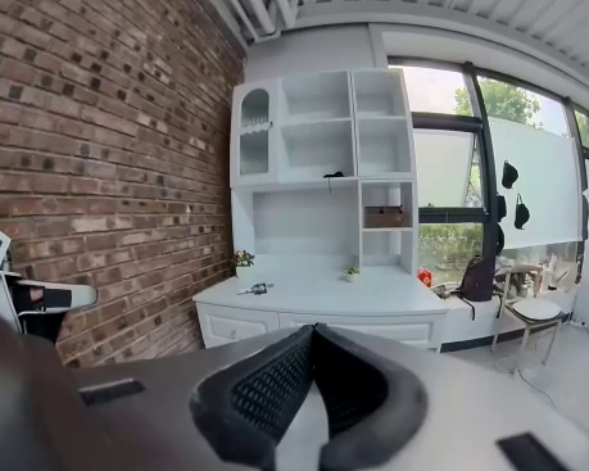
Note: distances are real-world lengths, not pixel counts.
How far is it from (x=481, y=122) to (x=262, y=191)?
1.966 metres

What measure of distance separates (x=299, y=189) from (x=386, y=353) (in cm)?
118.8

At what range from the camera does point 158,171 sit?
0.724m

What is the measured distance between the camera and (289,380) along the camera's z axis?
8.5 cm

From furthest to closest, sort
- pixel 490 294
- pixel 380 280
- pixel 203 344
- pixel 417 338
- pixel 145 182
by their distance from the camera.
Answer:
1. pixel 490 294
2. pixel 203 344
3. pixel 380 280
4. pixel 145 182
5. pixel 417 338

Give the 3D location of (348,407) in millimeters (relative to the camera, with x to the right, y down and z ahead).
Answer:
(23, 83, 73)

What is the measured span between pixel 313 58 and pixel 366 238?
4.625 feet

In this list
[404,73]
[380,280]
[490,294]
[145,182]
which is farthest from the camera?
[404,73]

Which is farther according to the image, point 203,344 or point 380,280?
point 203,344

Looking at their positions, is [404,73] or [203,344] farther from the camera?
[404,73]

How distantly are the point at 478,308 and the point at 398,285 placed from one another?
99.2 cm

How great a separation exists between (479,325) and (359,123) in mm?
1685

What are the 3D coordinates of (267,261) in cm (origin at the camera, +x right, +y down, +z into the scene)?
(-17.9, 17.0, 127.9)

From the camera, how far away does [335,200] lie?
4.066ft

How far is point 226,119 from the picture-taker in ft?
3.757

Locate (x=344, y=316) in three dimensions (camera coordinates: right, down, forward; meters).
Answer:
(0.164, 0.274, 0.611)

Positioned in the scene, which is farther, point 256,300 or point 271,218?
point 271,218

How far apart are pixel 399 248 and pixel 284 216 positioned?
0.806m

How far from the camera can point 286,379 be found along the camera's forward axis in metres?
0.083

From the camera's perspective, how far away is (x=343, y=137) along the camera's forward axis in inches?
42.65

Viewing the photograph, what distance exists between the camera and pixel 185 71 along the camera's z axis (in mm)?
744

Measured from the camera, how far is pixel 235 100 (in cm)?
99.5

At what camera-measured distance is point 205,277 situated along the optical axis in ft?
3.408
